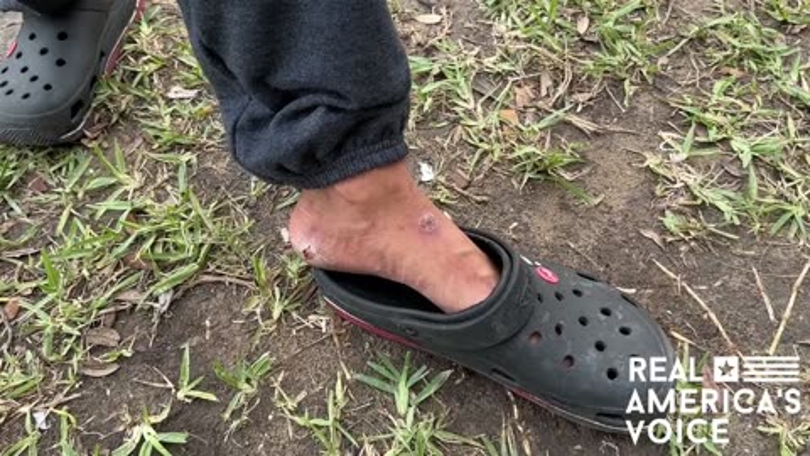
Compute the depth of the surface at (753, 61) in camera coordinates. Answer: Measured from the camera, the surface at (753, 61) is 121.9 centimeters away.
How far from the camera would you say the gray sweatpant cuff is? Answer: The gray sweatpant cuff sits 86.4 centimeters from the camera.
How far is the surface at (772, 159) from me, looking through this camera? Answer: Along the camera's viewing axis, the surface at (772, 159) is 113.3 centimeters out.
Determine the distance from the gray sweatpant cuff at (353, 164) to the black croc shoe at (525, 335). Answer: The segment joining the gray sweatpant cuff at (353, 164) and the black croc shoe at (525, 335) has a length of 19.6 centimeters.
